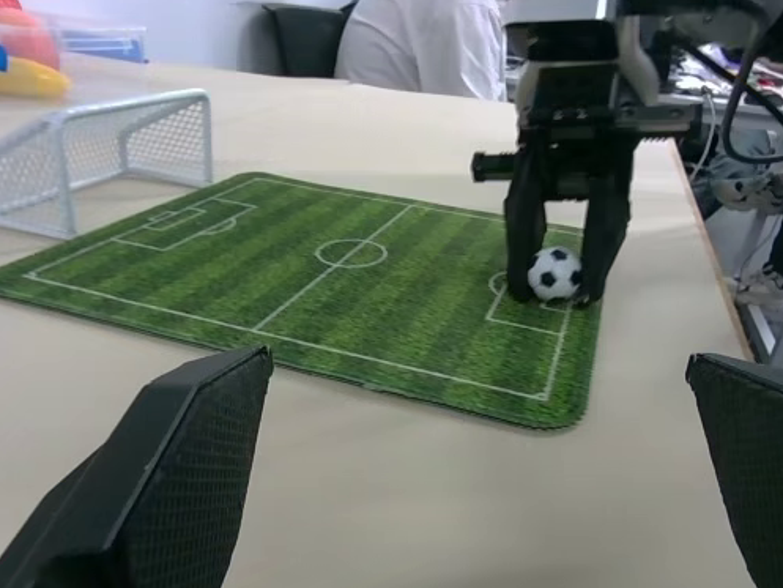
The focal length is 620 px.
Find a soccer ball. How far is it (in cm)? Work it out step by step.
Pixel: (555, 267)
Opposite edges: (528, 274), (580, 274)
Size in pixels = 580 − 528 = 52 px
Actual size ≈ 2.2 cm
Depth = focal length × actual size / size in pixels = 620 × 2.2 / 52 = 26.2 cm
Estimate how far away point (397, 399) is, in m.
0.191
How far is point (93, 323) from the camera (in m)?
0.218
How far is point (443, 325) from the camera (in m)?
0.233
